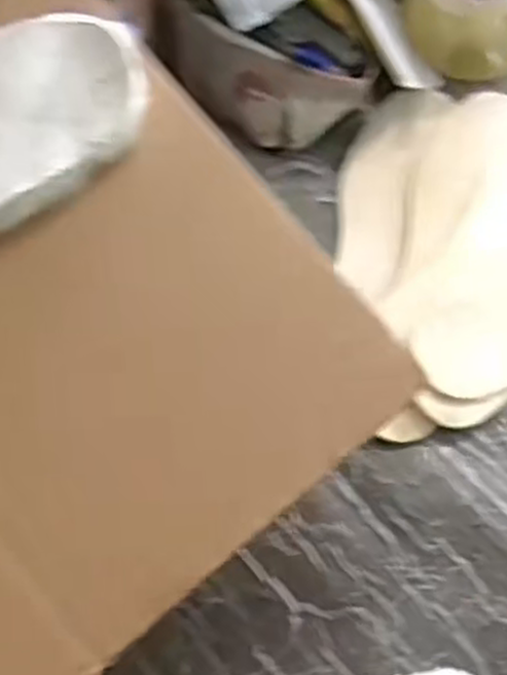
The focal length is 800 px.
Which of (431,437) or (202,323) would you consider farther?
(431,437)

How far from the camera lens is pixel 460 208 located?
56.7 cm

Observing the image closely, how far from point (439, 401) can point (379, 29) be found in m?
0.262

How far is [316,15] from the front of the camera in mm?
591

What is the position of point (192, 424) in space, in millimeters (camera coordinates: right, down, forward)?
(-30, 45, 408)

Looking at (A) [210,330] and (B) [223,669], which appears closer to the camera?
(A) [210,330]

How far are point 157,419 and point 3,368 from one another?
8.6 cm

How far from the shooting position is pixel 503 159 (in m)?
0.585

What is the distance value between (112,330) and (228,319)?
0.059 meters

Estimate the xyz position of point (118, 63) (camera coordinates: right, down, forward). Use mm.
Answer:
(-65, -135, 443)

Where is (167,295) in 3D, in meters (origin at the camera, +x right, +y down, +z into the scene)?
(-0.043, -0.020, 0.429)

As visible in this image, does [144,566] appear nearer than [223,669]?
Yes

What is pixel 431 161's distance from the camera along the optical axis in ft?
1.941

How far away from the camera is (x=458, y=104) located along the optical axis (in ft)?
2.010

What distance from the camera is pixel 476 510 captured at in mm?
488

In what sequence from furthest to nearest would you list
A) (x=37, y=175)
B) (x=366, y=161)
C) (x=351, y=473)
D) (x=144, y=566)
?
(x=366, y=161), (x=351, y=473), (x=37, y=175), (x=144, y=566)

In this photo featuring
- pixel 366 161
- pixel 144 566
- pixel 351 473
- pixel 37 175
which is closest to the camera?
pixel 144 566

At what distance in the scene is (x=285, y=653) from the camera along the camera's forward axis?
465 millimetres

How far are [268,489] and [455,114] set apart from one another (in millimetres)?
352

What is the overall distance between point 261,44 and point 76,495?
1.060 feet

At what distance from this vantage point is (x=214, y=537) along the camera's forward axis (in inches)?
15.43

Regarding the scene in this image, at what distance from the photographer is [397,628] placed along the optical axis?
0.465m

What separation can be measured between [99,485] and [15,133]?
7.25 inches
